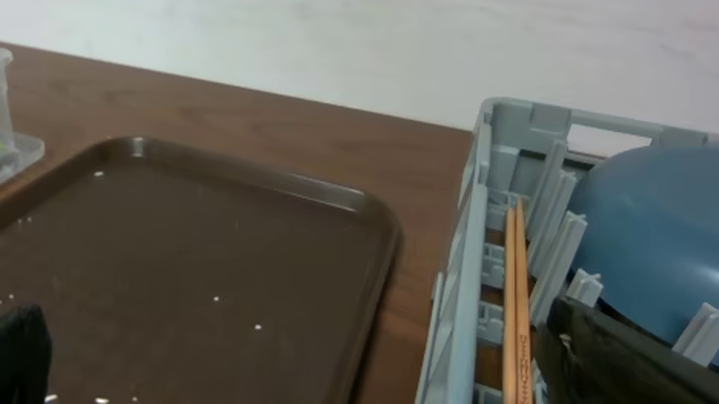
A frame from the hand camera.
Is the gripper going to be short of the chopstick at pixel x=510, y=366 even after moving 8 cm in the direction it points?
Yes.
Lateral offset, tool tip to the chopstick at pixel x=510, y=366?
12.6 cm to the right to line up with the chopstick at pixel x=510, y=366.
From the gripper's perspective, how far above or below its aim is the chopstick at pixel x=510, y=366?
Shift 15.0 cm down to line up.
